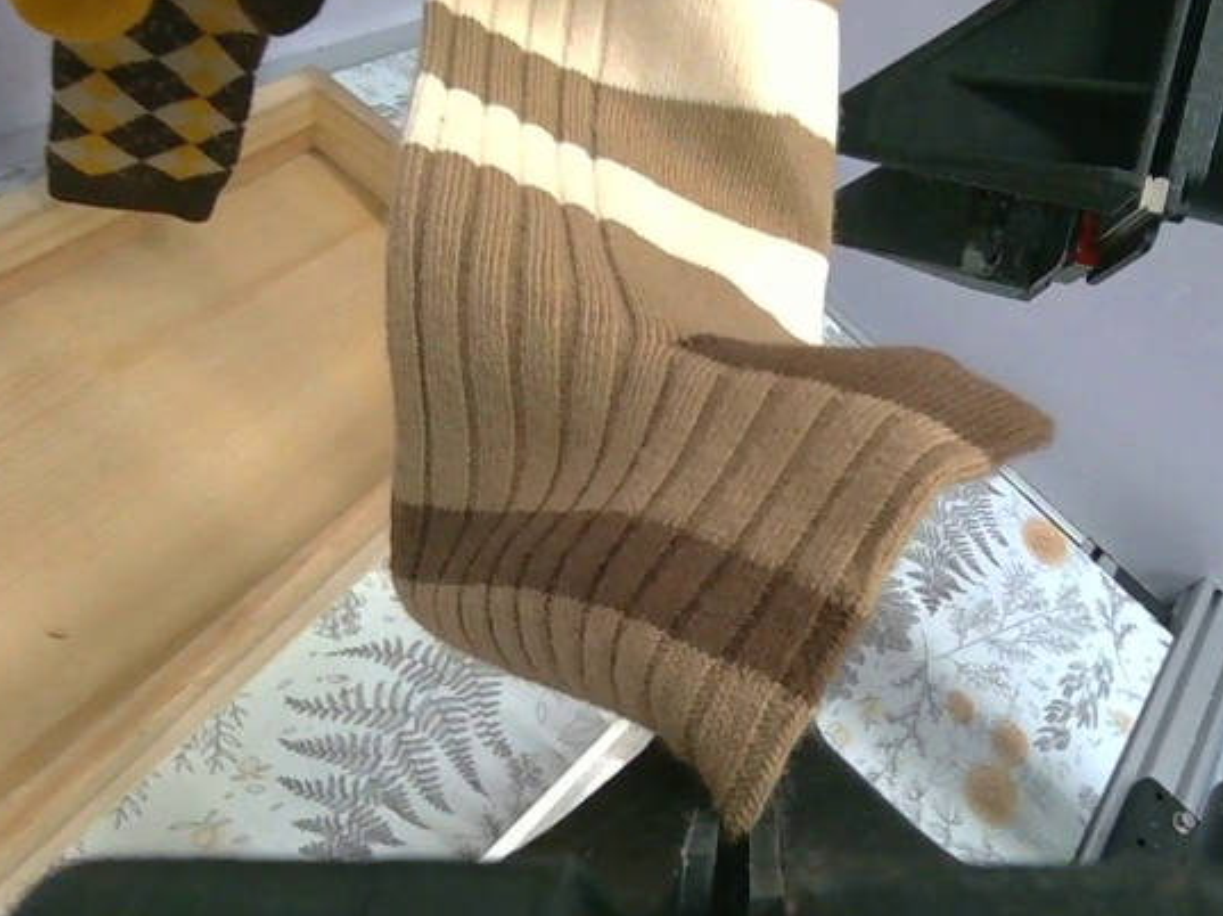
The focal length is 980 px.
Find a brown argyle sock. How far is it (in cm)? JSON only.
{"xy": [677, 470], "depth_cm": 10.5}
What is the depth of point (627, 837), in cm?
8.0
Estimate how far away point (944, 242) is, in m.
0.336
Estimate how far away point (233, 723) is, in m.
0.434
